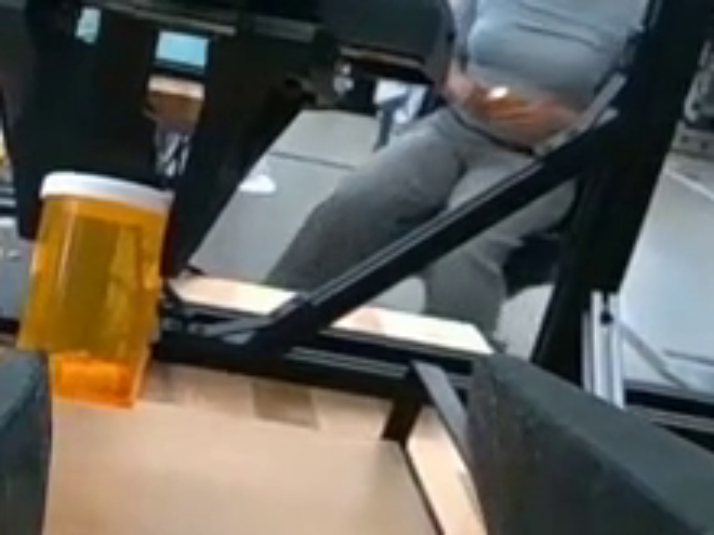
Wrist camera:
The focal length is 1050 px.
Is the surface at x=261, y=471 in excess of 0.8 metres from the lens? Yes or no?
no
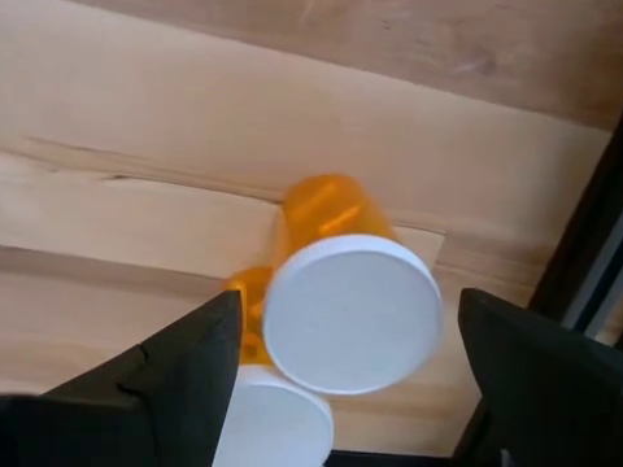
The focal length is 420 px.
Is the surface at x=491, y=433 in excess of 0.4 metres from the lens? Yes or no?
no
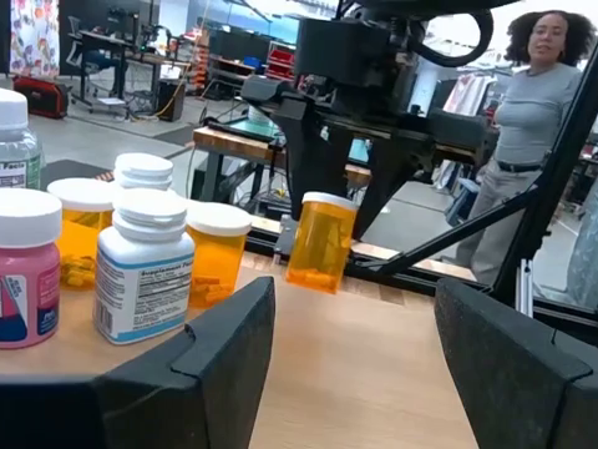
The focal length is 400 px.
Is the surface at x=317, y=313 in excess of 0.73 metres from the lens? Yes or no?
no
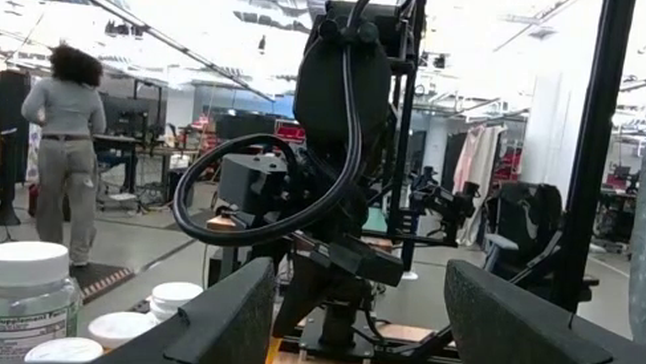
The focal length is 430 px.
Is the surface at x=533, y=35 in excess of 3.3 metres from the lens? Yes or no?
yes
